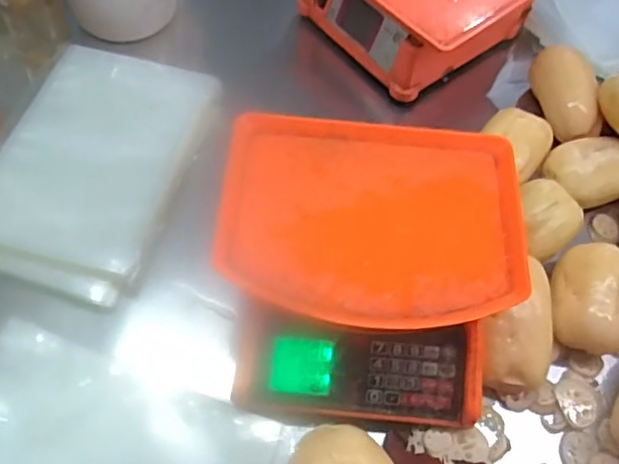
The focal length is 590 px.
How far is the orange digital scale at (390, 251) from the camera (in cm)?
59.6
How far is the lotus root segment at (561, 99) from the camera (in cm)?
76.4
